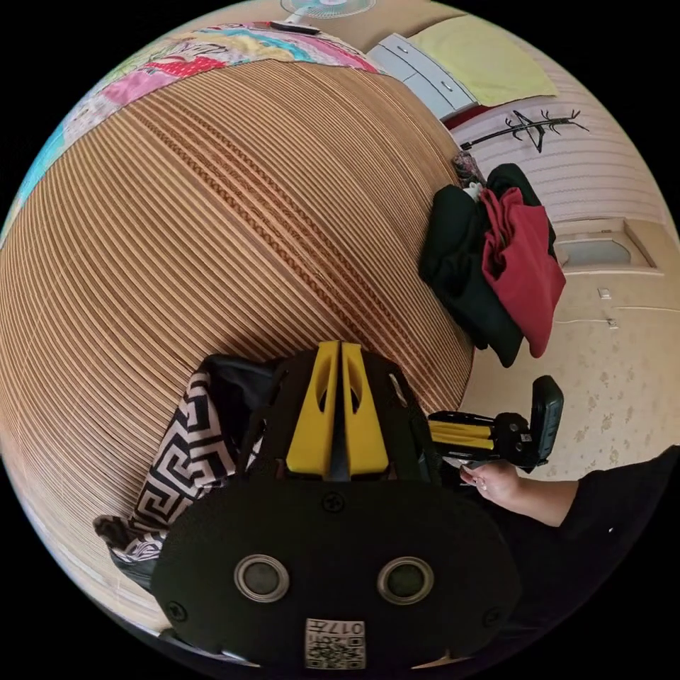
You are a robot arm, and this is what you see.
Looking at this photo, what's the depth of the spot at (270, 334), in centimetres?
Maybe 13.3 cm.
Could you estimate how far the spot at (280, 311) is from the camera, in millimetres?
Close to 137 mm.
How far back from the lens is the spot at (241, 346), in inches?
4.8 in, roughly.
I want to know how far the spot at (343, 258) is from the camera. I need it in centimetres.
About 16.6 cm from the camera.
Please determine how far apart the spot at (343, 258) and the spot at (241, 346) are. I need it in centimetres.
About 11.2 cm apart.
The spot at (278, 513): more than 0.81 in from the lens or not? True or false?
true
